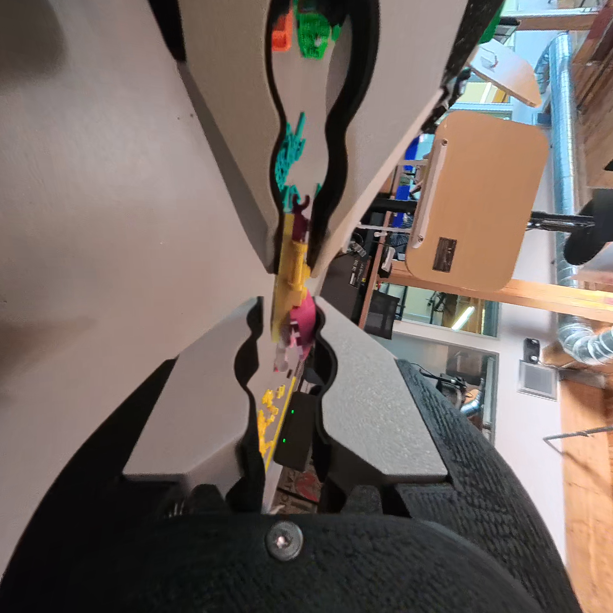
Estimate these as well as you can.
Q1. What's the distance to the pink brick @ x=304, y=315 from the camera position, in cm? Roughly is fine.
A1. Estimated at 11 centimeters.

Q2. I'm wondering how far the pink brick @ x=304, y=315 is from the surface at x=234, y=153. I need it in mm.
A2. Straight line: 57 millimeters.

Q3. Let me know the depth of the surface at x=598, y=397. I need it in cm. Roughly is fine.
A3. Estimated at 360 centimeters.

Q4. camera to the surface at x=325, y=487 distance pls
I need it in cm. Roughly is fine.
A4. Approximately 155 centimeters.

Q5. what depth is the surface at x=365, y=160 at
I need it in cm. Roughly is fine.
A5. 9 centimeters.

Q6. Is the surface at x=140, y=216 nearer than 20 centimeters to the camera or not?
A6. yes

